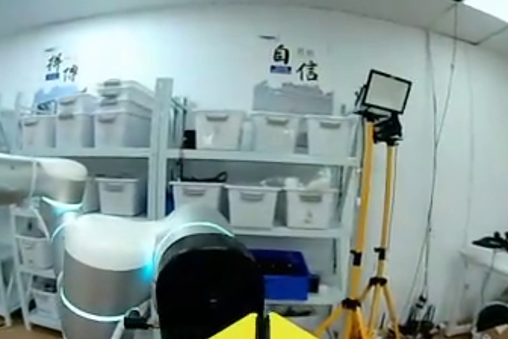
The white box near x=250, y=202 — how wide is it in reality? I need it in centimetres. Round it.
24 cm
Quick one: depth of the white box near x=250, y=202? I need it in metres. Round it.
1.72 m
